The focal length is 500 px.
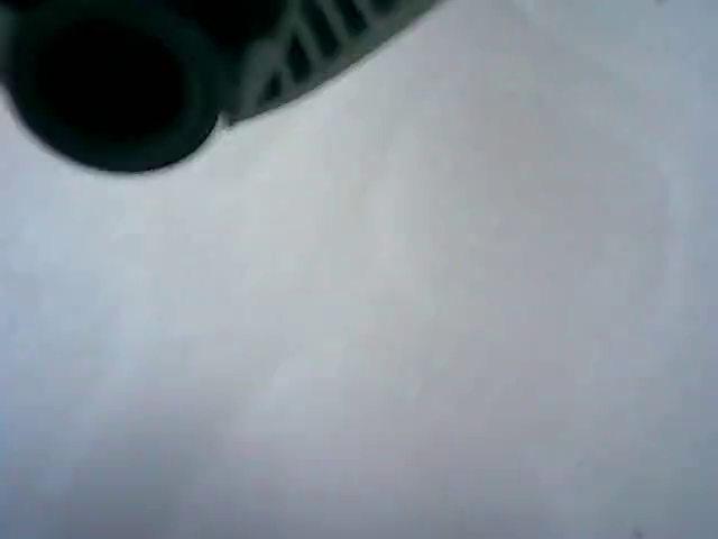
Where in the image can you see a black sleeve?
(107,84)

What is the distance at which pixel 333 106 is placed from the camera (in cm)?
16.0
